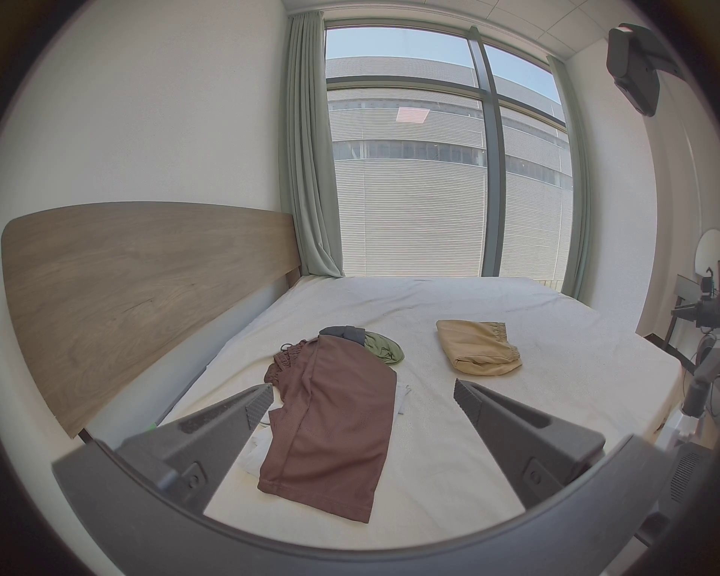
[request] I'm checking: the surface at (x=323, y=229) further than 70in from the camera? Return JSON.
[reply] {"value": false}
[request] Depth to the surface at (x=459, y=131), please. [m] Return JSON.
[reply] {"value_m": 1.222}
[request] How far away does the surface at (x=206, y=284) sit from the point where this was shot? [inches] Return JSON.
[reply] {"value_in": 21.2}
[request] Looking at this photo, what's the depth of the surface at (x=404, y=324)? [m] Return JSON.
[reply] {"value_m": 0.739}
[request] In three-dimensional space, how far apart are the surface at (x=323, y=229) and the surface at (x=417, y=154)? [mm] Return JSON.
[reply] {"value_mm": 951}
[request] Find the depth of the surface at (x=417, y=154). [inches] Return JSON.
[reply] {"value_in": 51.0}
